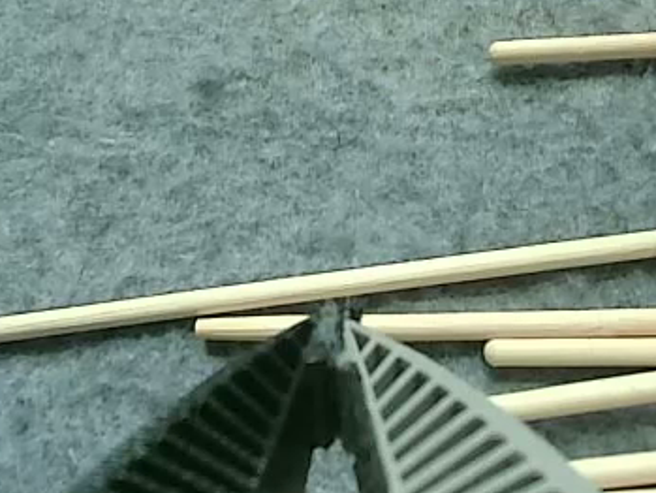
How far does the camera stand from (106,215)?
0.20 metres

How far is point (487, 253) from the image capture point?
0.18 meters

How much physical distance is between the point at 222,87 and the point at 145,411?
0.08 m

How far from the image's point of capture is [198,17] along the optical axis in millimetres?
217

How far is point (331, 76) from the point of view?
203mm

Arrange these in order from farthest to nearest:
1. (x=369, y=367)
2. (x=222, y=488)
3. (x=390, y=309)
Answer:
(x=390, y=309) → (x=369, y=367) → (x=222, y=488)

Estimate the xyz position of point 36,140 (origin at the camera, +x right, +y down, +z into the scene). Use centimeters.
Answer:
(-7.2, -2.6, 21.1)

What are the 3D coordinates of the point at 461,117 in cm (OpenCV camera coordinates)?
(3.1, -3.0, 19.3)

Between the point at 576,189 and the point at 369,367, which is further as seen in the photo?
the point at 576,189

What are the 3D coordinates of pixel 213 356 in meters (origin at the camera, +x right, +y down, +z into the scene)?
(-0.024, 0.023, 0.183)

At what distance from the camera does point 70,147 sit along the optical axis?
0.21m

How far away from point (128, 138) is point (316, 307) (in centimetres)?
6.6

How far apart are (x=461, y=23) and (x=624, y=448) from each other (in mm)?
104

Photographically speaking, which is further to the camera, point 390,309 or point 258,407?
point 390,309

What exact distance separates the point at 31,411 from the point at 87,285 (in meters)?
0.03

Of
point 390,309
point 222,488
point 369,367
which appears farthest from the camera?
point 390,309

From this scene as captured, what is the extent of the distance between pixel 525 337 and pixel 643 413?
0.086ft

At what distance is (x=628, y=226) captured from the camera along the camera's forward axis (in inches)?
6.98

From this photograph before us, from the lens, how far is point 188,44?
0.21 meters

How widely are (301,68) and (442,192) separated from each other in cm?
4.8

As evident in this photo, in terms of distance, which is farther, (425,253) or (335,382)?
(425,253)

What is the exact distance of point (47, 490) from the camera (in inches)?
7.05

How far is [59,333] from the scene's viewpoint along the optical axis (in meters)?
0.19
